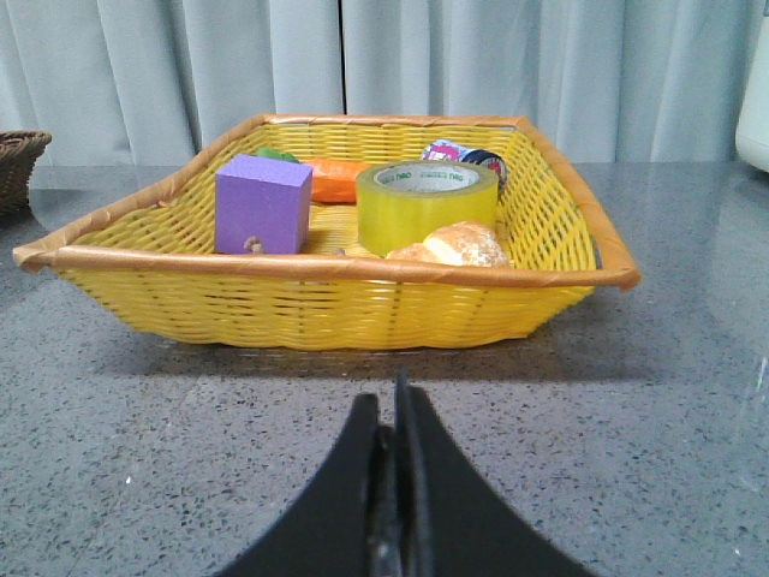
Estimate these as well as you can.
To carry something from the purple block at (263,202) over to the tape at (428,202), which direction in the camera image does the arm travel, left or right? -> Right
With image x growing to the right, if the target is the bread roll at (457,247) and the gripper is at the purple block at (263,202), is the error (target x minus gripper x) positive or negative? -> Positive
